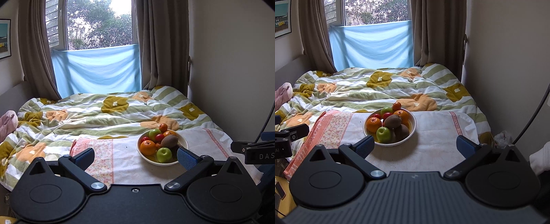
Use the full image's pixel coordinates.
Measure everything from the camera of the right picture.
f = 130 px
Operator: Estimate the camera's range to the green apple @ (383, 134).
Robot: about 15.5 inches
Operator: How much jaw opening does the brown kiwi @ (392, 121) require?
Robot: about 2.3 inches
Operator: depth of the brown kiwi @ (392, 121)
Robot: about 16.3 inches
